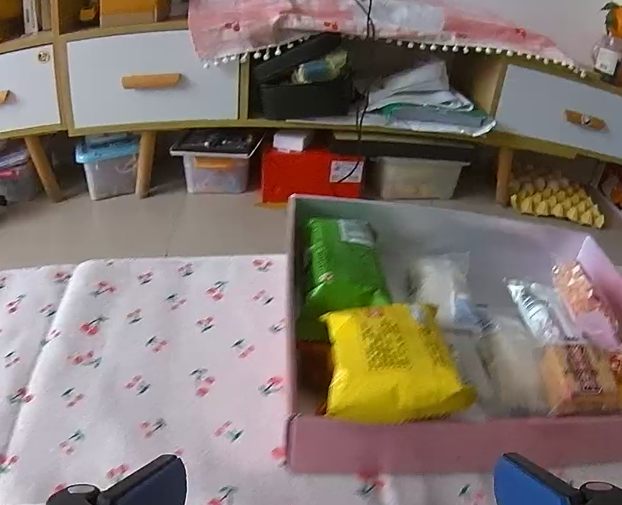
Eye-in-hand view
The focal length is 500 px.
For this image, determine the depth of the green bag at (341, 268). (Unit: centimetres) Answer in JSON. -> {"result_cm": 27.8}
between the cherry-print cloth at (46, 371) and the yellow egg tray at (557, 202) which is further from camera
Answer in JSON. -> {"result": "yellow egg tray"}
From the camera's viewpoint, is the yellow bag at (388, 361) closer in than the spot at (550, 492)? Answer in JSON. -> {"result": false}
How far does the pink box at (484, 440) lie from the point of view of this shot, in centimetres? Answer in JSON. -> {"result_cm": 20.8}
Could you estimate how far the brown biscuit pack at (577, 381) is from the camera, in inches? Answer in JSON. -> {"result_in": 8.6}
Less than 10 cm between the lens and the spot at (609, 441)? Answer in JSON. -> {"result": false}
